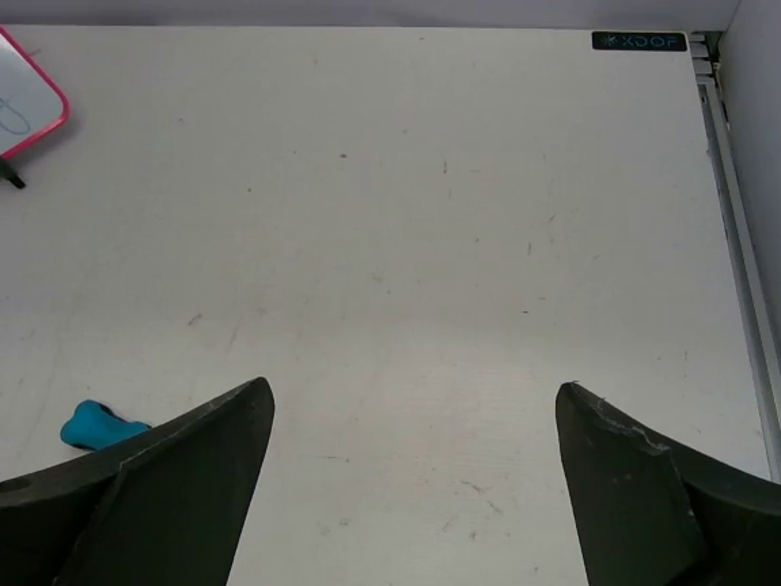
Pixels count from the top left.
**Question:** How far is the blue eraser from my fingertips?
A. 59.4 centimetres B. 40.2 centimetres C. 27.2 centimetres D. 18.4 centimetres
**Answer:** B. 40.2 centimetres

